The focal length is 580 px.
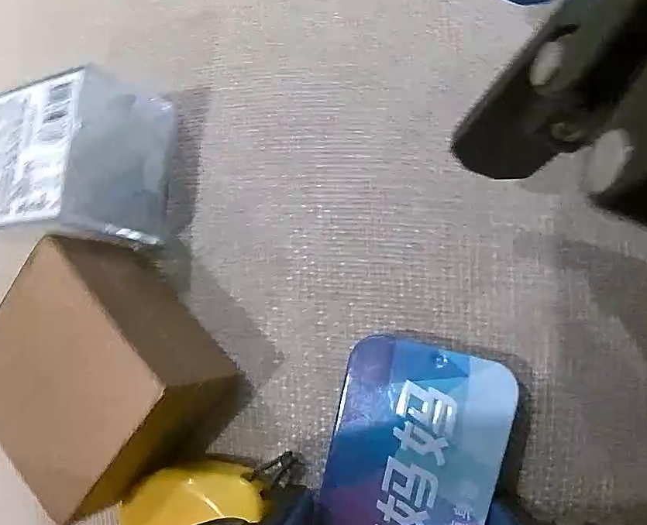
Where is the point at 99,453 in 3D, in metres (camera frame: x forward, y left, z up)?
(0.151, 0.066, -0.052)

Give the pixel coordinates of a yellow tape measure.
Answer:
(191,502)

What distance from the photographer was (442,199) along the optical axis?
0.171 meters

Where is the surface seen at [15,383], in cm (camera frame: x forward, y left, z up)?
(16.7, 10.1, -3.4)

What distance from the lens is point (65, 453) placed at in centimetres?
15.7

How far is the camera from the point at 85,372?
0.154 m

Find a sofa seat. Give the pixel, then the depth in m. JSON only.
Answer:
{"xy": [369, 152], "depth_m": 0.181}

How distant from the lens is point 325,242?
185mm

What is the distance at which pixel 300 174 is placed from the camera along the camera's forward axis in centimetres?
19.0

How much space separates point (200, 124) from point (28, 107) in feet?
0.212

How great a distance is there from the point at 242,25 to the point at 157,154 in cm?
5.8

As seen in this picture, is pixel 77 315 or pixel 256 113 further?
pixel 256 113

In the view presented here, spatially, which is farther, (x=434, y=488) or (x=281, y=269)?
(x=281, y=269)

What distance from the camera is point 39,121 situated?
0.165 metres

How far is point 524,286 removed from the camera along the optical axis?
0.519 ft

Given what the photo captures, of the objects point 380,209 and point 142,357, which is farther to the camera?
point 380,209

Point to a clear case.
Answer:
[76,152]

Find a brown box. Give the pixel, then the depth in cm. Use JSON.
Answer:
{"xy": [91, 377], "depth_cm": 15.3}

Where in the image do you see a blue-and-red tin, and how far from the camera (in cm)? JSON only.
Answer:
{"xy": [414, 502], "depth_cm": 13.6}

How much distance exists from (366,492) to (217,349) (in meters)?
0.070

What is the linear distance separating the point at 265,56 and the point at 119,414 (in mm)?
129

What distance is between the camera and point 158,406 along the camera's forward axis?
0.149m
